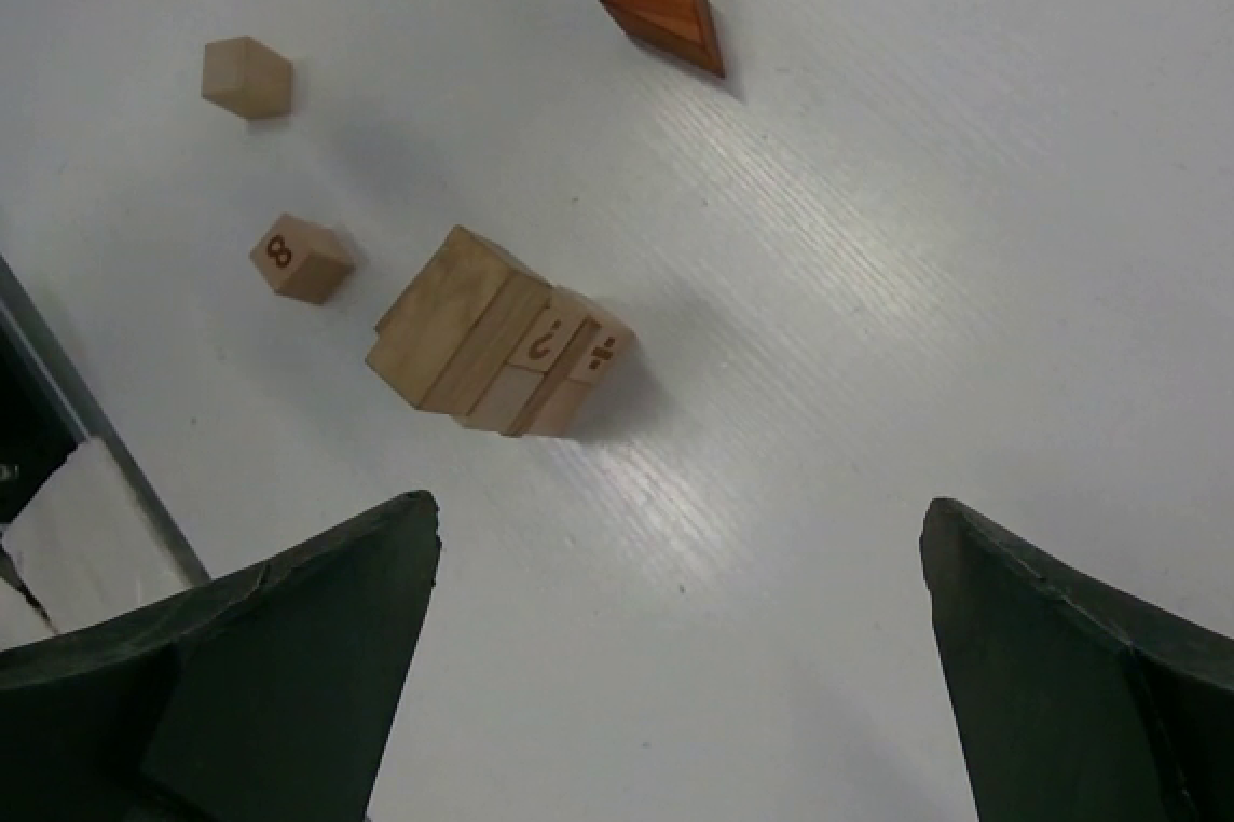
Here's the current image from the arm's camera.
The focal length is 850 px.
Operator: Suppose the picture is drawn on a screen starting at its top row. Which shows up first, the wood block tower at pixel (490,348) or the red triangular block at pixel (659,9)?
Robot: The red triangular block
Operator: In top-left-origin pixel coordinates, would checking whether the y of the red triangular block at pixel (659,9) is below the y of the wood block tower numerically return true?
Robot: Yes
